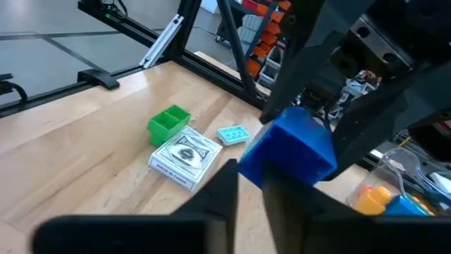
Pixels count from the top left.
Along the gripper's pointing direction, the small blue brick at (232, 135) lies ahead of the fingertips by 267 millimetres.
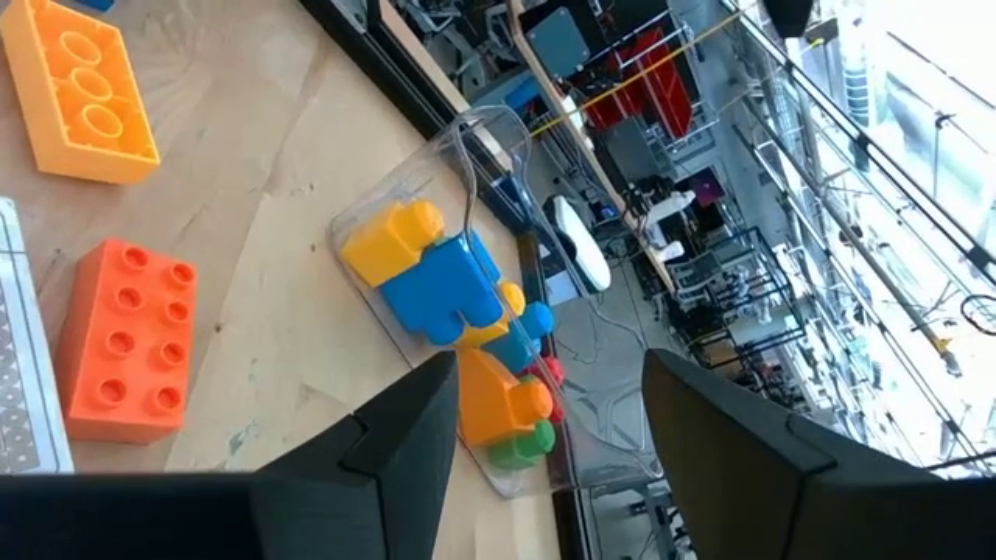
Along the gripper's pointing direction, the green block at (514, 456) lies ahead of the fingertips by 183 millimetres.
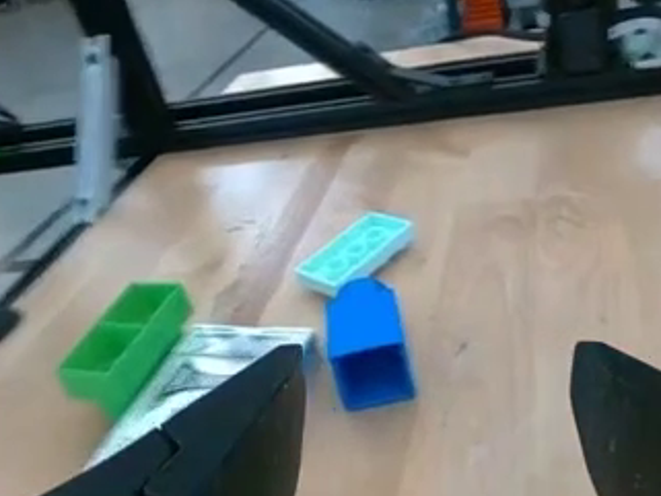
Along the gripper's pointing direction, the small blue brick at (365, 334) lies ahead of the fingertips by 146 millimetres.
